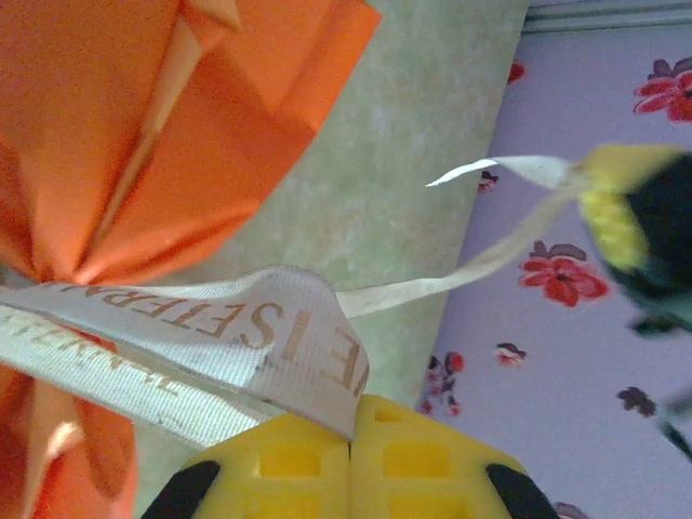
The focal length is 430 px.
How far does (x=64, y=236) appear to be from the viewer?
156 mm

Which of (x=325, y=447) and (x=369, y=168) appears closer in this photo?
(x=325, y=447)

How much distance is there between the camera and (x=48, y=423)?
154mm

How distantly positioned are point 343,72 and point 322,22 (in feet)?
0.118

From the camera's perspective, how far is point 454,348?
2.242ft

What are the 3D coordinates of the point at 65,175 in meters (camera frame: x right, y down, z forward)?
(-0.098, -0.029, 0.147)

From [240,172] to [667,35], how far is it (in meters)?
0.633

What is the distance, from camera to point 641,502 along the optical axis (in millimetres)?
533

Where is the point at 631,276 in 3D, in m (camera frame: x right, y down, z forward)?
(0.147, 0.009, 0.216)

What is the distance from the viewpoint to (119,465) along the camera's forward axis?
18.6 cm

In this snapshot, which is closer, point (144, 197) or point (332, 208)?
point (144, 197)

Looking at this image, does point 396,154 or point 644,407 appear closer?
point 396,154

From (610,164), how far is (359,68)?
21.9 cm

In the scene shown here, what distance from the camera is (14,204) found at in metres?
0.149

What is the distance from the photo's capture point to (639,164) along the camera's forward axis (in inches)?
8.00

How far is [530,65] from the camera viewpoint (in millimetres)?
644

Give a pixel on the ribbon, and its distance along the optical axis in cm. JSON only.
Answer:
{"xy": [288, 329], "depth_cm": 7.9}

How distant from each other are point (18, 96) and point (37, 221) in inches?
1.62
